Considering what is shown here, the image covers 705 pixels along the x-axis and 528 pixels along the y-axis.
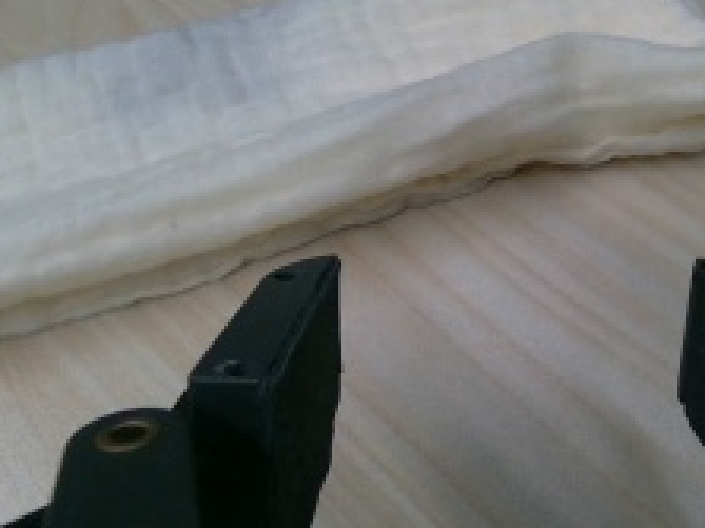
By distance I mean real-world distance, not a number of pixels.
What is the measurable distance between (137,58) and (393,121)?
84 millimetres

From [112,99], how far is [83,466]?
14.1cm

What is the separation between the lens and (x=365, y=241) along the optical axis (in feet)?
0.496

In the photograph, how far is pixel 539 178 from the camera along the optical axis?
0.151 meters

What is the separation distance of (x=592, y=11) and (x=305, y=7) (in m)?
0.078

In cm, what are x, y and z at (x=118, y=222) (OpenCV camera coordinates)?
(-5.2, -0.9, 16.2)

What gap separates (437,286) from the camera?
0.468 feet

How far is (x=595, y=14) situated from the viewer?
0.163m

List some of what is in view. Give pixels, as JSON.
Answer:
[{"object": "folded cloth", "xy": [254, 143]}]

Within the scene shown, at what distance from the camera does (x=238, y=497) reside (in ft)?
0.230

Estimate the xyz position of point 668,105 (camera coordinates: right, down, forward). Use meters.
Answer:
(0.069, -0.035, 0.142)

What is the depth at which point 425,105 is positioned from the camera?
0.146 meters

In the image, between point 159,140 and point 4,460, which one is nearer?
point 4,460

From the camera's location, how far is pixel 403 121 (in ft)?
0.483

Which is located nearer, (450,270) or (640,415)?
(640,415)

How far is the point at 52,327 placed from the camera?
0.510 ft

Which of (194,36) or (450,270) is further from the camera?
(194,36)

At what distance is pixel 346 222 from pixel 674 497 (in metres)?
0.086
